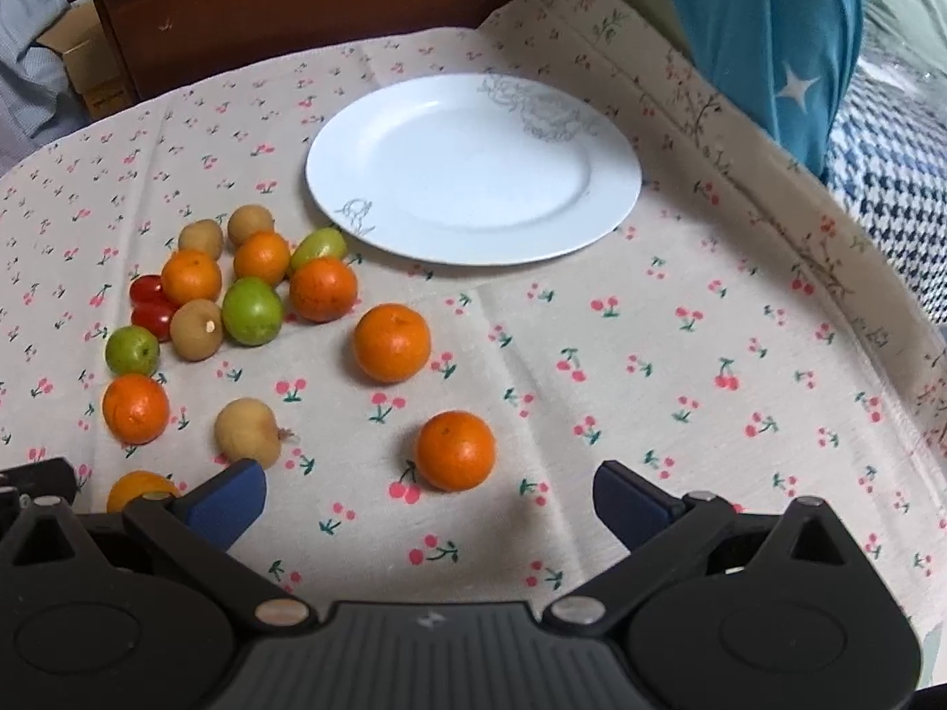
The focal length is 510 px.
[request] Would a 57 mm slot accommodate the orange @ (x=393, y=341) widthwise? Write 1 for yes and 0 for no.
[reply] 1
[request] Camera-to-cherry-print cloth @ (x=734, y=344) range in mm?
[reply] roughly 216 mm
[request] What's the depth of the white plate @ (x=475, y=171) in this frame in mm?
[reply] roughly 294 mm
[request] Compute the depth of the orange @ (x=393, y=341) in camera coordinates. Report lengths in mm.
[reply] roughly 201 mm
